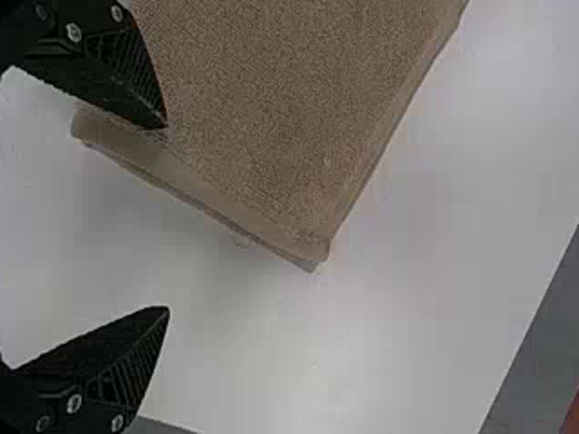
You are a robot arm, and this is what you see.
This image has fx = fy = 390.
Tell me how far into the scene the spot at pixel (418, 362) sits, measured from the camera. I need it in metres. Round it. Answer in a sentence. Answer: Relative to the camera, the spot at pixel (418, 362) sits at a depth of 0.30 meters.
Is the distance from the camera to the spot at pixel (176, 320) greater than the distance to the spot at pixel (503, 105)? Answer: no
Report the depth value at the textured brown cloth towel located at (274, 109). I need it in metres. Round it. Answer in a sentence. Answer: Seen from the camera, the textured brown cloth towel located at (274, 109) lies at a depth of 0.23 meters.
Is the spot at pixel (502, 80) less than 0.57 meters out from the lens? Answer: yes
